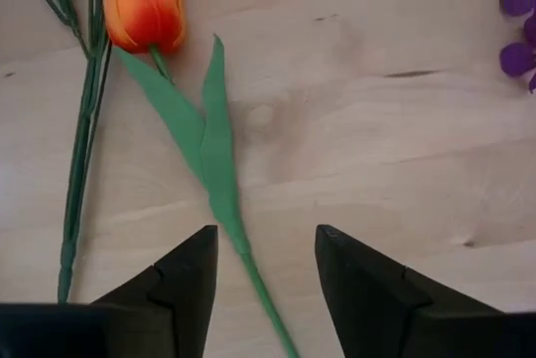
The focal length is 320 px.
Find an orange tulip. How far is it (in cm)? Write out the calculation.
Pixel: (143, 21)
Edge pixels: (106, 26), (185, 26)
Size in the image = 185 - 106 = 79 px
True size: about 3.5 cm
Depth = focal length * true size / size in the image = 320 * 3.5 / 79 = 14.2 cm
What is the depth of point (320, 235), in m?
0.099
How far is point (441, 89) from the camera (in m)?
0.162
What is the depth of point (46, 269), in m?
0.167
